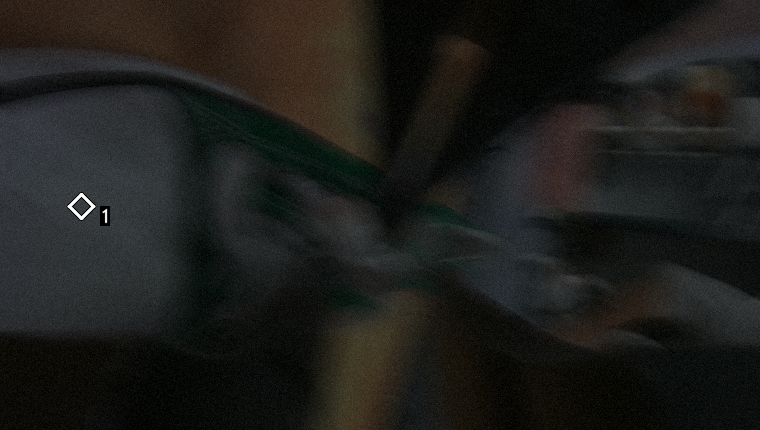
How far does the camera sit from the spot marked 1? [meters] about 0.081m
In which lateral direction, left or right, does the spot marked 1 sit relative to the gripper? left
